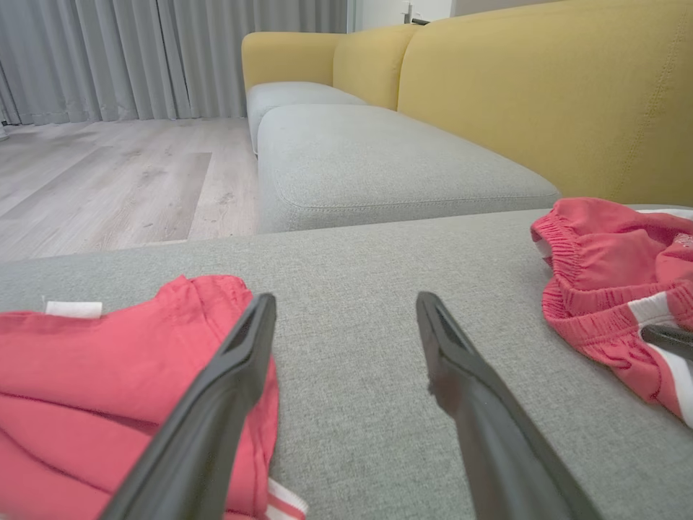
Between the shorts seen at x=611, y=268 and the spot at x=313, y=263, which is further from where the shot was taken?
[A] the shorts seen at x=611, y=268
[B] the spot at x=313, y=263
B
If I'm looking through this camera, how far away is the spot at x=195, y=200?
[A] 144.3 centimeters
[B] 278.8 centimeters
A
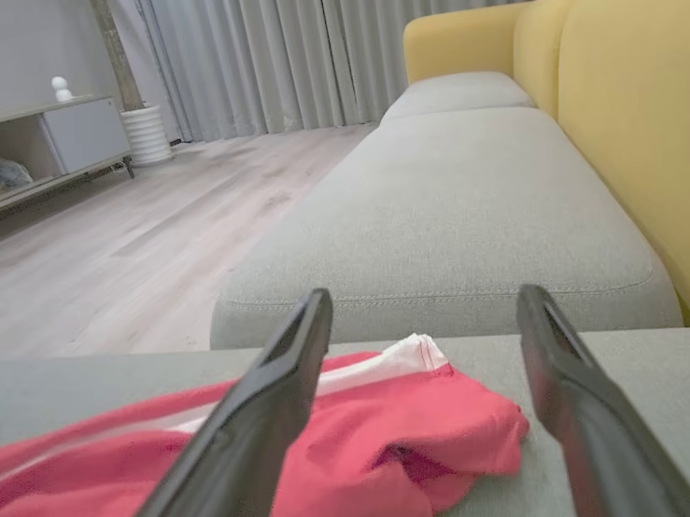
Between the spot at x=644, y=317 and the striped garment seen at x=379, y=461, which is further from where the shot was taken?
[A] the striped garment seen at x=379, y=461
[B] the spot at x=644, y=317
B
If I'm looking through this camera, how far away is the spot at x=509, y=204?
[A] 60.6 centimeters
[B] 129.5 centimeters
A
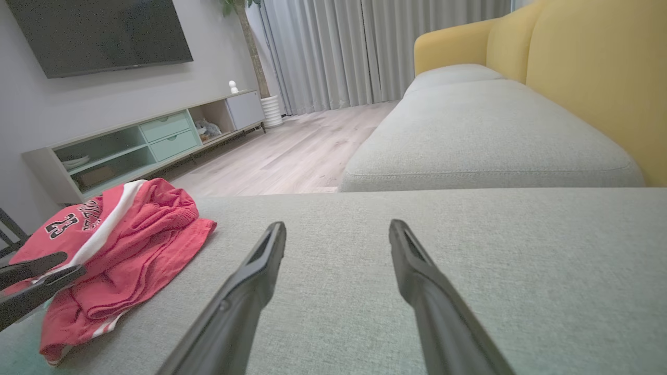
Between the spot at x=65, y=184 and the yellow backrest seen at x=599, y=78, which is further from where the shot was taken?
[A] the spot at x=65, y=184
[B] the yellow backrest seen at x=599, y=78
A
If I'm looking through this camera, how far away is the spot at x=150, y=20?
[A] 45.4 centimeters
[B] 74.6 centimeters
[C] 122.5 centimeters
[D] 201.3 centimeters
D
